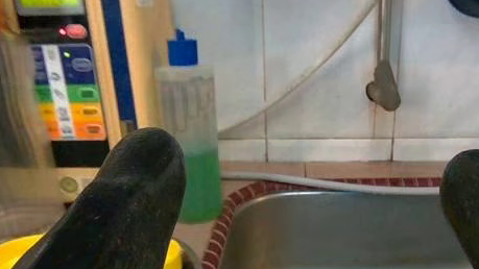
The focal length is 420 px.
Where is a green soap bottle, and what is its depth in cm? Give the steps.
Pixel: (186, 86)
Opposite edges: (177, 30), (205, 220)
Span in pixels = √((205 - 177)² + (220 - 30)²) = 192 px
Physical span ≈ 20.8 cm
Distance = focal length · physical span / span in pixels = 420 · 20.8 / 192 = 45.5 cm
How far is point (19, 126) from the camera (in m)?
0.395
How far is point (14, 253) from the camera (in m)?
0.320
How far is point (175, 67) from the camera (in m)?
0.427
